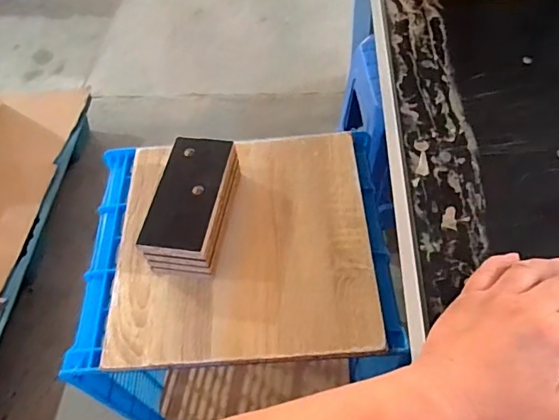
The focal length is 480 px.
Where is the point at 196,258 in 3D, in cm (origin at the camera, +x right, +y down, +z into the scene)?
(-10.7, 6.3, 62.7)

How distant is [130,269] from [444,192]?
467mm

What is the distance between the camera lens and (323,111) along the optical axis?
1.810 m

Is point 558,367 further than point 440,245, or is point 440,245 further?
point 440,245

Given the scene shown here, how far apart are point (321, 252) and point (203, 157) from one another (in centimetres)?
22.2

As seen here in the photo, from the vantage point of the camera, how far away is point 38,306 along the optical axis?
4.651 ft

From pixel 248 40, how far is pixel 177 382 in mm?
1687

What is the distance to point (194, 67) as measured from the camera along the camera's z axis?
2182mm

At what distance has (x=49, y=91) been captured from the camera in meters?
2.122

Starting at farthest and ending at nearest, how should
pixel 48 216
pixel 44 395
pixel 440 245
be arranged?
pixel 48 216 → pixel 44 395 → pixel 440 245

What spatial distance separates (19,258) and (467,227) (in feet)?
4.311

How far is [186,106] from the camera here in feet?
6.332

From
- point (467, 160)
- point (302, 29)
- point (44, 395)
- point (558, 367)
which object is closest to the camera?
point (558, 367)

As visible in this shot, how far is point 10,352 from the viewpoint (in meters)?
1.354

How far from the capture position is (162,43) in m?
2.310

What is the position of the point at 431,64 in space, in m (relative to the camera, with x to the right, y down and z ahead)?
(0.165, -0.158, 0.524)

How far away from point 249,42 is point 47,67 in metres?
0.953

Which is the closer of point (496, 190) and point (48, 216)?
point (496, 190)

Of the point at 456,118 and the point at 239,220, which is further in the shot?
the point at 239,220

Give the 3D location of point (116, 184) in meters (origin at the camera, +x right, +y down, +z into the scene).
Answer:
(-0.279, -0.043, 0.831)

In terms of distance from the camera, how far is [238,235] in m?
0.712

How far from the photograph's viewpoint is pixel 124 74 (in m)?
2.205

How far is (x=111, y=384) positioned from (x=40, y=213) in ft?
2.819
